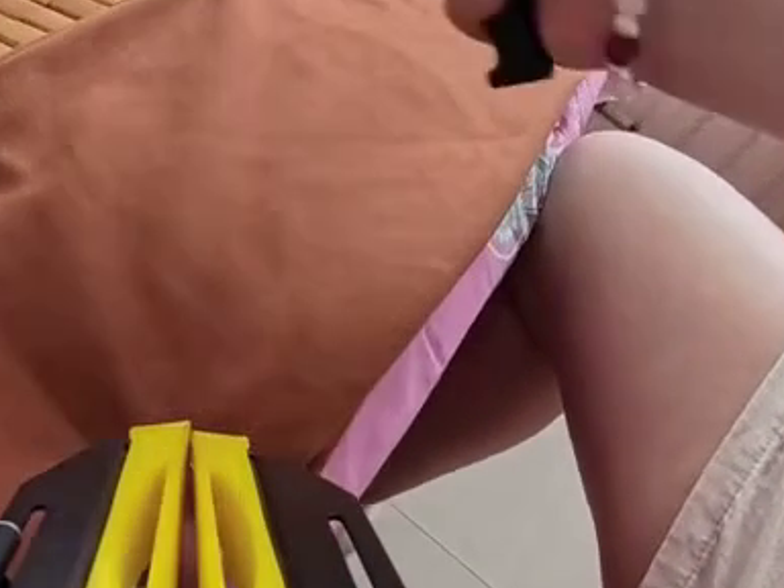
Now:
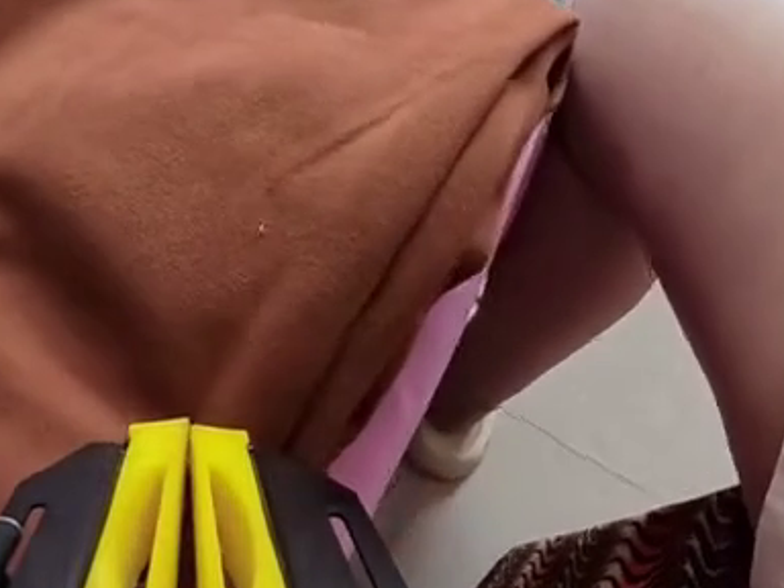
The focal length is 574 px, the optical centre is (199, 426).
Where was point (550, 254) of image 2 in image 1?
[472, 378]
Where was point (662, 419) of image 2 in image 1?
[531, 539]
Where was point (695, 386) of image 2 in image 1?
[566, 515]
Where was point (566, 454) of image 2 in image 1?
[439, 554]
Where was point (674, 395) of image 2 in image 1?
[546, 519]
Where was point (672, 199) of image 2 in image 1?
[594, 361]
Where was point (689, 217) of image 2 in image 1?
[604, 380]
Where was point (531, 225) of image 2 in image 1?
[462, 351]
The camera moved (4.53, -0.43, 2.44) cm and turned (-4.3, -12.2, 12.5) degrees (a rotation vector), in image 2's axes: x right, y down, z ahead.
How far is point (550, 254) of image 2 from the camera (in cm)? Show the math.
Same point in image 1: (472, 378)
Lens distortion: too large to triangulate
Depth by eye ~ 37.5 cm
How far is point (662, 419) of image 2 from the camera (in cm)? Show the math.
Same point in image 1: (531, 539)
Lens distortion: too large to triangulate
Depth by eye ~ 67.2 cm
